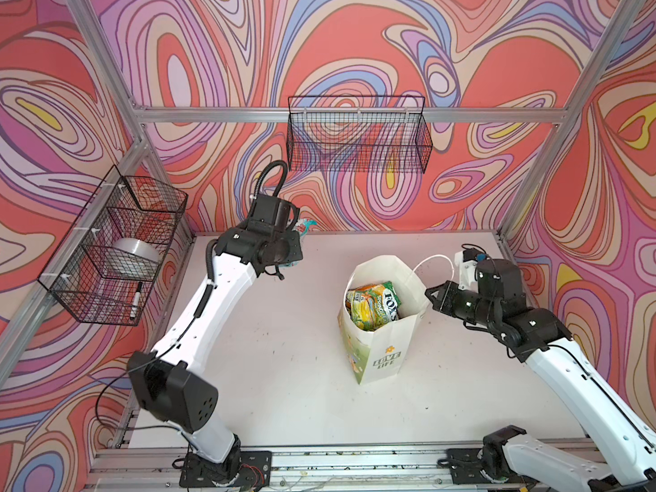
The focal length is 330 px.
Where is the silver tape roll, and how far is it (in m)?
(138, 249), 0.746 m
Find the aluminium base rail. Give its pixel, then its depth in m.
(122, 480), 0.735 m
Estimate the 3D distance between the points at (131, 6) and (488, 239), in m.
1.25
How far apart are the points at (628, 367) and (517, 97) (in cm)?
73.5
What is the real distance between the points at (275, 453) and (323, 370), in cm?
23.1
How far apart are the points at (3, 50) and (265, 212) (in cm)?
52.0
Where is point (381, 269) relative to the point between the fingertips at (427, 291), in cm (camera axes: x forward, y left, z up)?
6.3, 9.8, 5.1
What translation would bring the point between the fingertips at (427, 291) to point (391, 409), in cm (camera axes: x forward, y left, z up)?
7.5, 7.0, -30.8
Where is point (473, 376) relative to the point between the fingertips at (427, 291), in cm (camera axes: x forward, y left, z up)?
14.0, -16.7, -24.4
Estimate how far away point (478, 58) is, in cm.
84.4
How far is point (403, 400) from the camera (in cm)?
85.5
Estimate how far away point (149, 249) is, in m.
0.75
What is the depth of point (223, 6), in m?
0.76
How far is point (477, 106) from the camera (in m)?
0.93
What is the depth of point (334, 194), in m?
1.16
